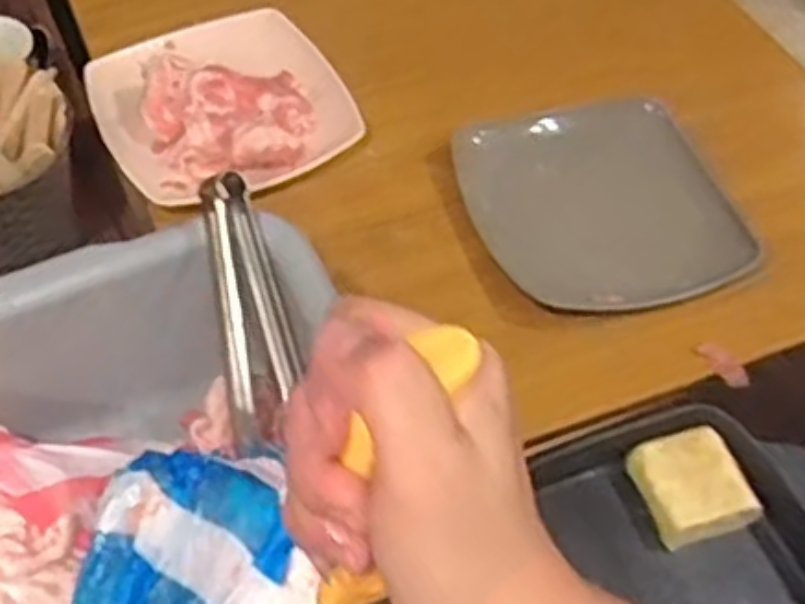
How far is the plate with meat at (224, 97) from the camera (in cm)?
91.2
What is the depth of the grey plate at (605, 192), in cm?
82.2
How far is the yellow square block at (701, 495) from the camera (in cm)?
66.8
